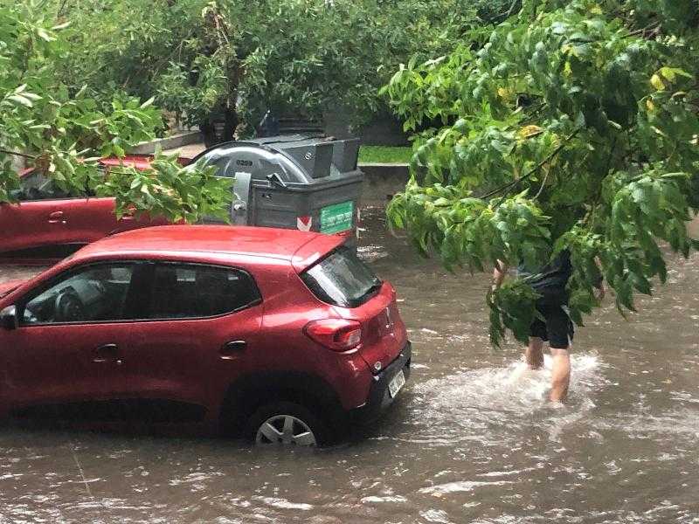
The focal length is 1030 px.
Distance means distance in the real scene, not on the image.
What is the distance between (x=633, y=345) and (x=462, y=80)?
17.6 ft

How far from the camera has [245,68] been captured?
1398 cm

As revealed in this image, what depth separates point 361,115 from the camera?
50.6ft

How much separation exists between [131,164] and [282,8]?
25.0 ft

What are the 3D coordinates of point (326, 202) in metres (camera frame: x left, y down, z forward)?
(0.26, -0.68, 11.67)

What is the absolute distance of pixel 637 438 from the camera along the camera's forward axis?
7.23 meters

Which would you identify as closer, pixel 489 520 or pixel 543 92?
pixel 543 92

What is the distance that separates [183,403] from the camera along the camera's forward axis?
6934 mm

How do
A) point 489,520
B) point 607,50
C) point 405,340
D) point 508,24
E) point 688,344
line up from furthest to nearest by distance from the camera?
point 688,344 > point 405,340 > point 489,520 > point 508,24 > point 607,50

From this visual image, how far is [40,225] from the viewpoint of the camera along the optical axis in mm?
12250

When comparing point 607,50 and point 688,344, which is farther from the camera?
point 688,344

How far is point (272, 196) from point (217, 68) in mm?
2716

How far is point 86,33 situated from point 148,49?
0.83 metres

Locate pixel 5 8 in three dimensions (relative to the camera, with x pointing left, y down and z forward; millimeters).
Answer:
(2045, -1510, 6152)

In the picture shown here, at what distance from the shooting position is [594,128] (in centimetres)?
382

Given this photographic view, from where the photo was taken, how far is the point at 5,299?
23.7 ft

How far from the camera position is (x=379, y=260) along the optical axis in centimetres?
1399

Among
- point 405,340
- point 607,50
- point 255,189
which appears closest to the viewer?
point 607,50

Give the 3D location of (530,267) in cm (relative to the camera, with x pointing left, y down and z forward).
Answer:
(-69, 2, 392)

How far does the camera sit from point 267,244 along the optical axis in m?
7.14

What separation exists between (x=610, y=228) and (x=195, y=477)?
12.8ft

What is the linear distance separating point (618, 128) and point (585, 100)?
0.81 ft

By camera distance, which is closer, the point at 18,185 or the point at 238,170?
the point at 18,185
